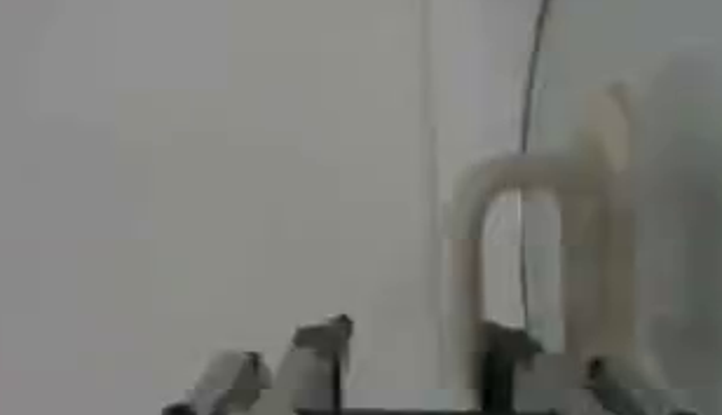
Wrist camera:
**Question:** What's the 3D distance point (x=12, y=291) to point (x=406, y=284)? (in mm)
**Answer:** 293

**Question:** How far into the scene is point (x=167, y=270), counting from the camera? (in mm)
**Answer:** 585

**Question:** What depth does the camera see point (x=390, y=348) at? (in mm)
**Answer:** 615

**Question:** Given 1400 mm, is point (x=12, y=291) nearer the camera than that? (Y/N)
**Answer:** Y

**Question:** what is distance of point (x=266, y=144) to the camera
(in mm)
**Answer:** 577

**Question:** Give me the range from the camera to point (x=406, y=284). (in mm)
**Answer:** 607

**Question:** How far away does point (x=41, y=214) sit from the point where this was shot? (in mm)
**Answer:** 568

